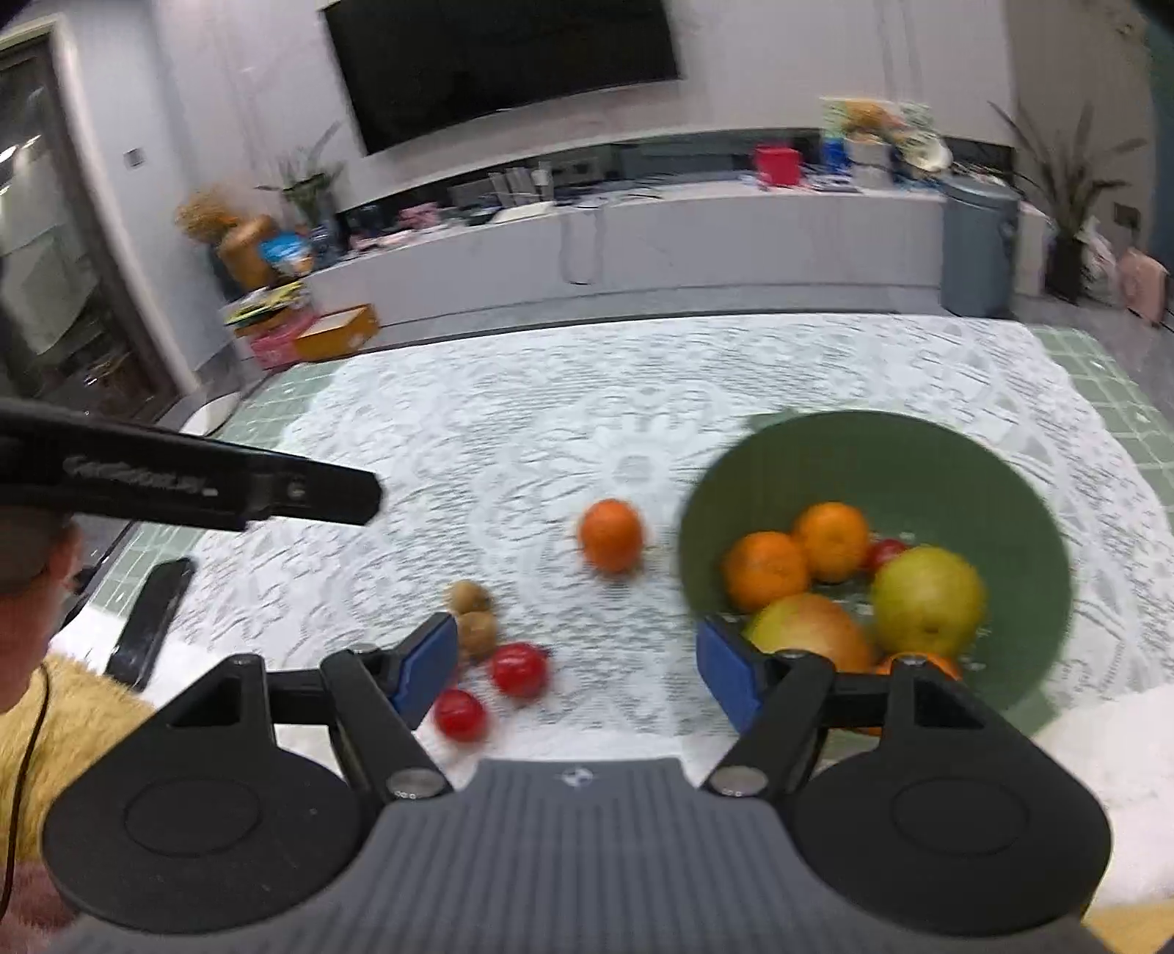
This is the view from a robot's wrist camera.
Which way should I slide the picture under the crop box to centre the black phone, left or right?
Right
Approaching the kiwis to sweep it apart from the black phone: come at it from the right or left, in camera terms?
Left
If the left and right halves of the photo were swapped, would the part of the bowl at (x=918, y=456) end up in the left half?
Yes
